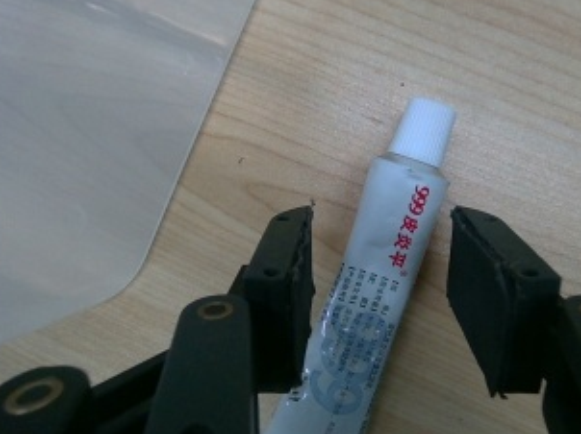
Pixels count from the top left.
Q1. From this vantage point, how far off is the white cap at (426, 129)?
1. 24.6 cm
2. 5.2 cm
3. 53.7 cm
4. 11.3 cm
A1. 4

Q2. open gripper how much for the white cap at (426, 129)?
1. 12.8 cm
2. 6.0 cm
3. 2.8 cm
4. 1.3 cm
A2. 4

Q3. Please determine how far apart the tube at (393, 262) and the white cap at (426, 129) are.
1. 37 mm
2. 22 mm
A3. 1

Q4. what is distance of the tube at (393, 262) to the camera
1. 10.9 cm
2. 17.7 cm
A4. 1

